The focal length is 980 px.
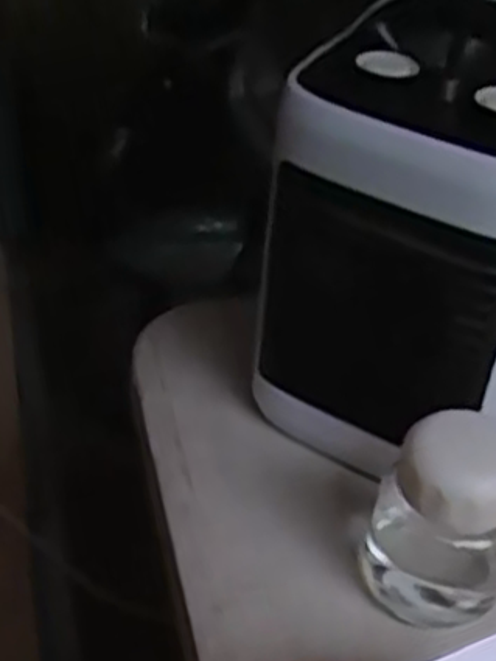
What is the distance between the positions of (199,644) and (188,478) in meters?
0.121

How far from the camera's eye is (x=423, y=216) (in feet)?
1.645

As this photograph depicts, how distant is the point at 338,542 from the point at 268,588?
60 millimetres

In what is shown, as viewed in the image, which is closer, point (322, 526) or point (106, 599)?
point (322, 526)

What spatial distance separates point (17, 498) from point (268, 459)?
1.479 m

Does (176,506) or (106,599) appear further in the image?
(106,599)

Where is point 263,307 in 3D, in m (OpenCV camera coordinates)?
(0.009, -0.013, 0.599)

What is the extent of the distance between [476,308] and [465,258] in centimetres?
3.0

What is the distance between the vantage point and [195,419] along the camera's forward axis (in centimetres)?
60.0

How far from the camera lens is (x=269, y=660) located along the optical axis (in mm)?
490

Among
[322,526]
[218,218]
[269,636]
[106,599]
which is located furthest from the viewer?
[218,218]

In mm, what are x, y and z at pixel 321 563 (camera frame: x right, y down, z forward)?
(41, 130, 537)

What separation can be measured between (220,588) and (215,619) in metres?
0.018

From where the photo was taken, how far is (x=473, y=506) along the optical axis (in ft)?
1.478

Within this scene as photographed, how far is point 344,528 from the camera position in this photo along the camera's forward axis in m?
0.563

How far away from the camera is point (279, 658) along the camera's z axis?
49.2 cm

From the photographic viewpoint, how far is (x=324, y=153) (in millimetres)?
505

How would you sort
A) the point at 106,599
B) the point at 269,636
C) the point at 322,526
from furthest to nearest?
1. the point at 106,599
2. the point at 322,526
3. the point at 269,636

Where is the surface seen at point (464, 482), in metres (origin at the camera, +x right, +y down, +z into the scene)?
(0.101, 0.071, 0.454)

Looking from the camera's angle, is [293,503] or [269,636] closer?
[269,636]

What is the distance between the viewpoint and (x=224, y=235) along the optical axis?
1.628m

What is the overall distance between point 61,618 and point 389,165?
99.6 cm

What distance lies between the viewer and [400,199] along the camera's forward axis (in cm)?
50.2
